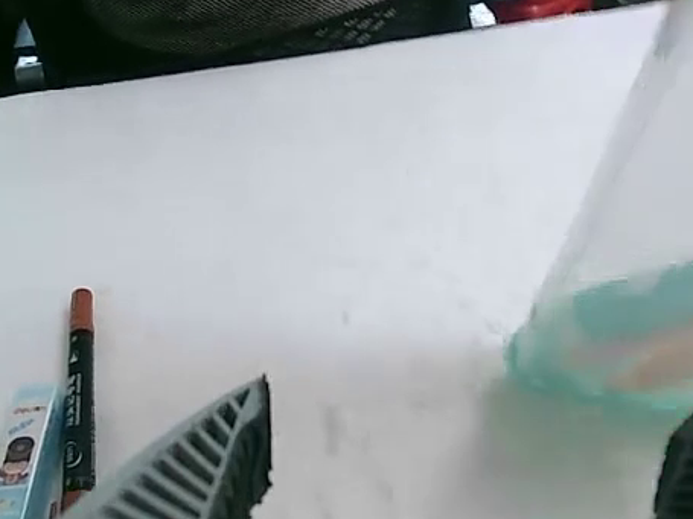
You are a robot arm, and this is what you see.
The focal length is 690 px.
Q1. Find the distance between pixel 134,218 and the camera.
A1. about 35.2 cm

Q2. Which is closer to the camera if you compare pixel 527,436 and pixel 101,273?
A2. pixel 527,436

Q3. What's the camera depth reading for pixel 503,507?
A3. about 23.8 cm

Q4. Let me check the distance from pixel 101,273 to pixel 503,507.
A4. about 20.6 cm

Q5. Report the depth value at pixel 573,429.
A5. about 26.0 cm

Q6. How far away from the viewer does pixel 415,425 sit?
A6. about 26.2 cm

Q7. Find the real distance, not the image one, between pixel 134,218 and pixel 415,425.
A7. about 18.3 cm

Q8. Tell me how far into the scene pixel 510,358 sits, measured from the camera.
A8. about 28.2 cm

